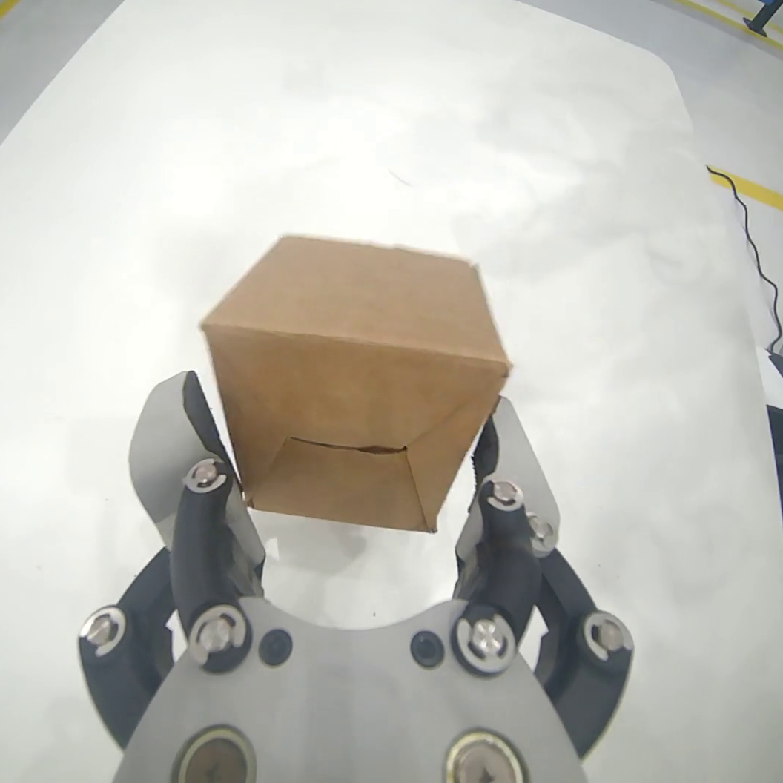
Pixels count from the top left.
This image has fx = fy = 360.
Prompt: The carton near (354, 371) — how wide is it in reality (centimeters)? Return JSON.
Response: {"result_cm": 7.1}

